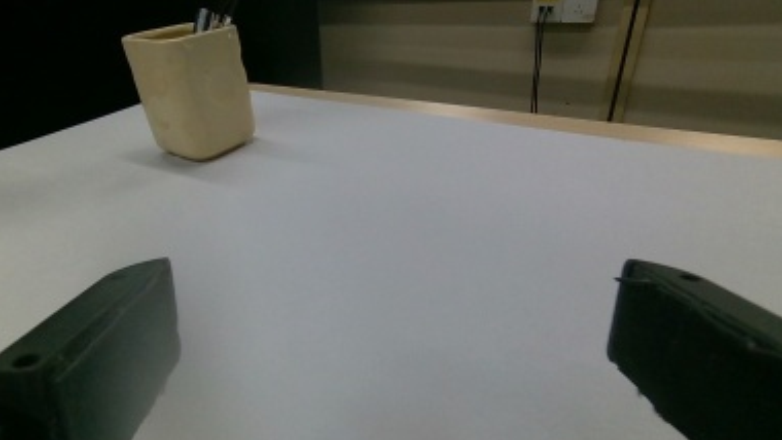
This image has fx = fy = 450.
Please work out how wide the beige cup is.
Roughly 9.4 centimeters.
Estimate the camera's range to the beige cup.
Roughly 36.9 centimeters.
